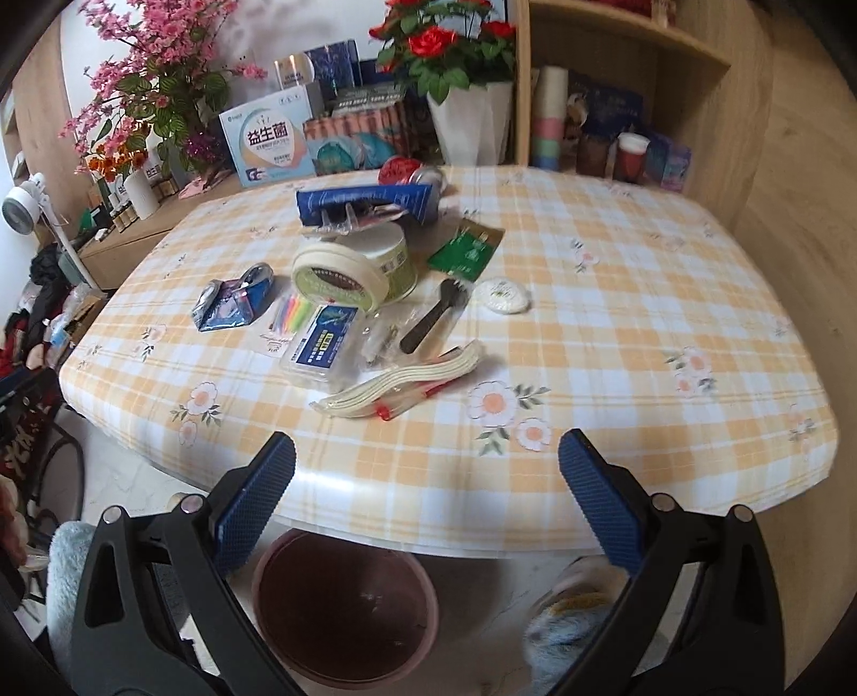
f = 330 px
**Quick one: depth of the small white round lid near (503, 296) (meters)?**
0.297 m

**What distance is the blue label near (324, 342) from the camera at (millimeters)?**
259 mm

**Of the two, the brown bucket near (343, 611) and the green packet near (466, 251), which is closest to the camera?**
The green packet

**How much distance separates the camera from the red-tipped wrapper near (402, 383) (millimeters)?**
245 mm

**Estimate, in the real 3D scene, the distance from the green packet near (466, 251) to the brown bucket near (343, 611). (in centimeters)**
65.7 cm

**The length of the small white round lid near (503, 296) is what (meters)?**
0.056 m

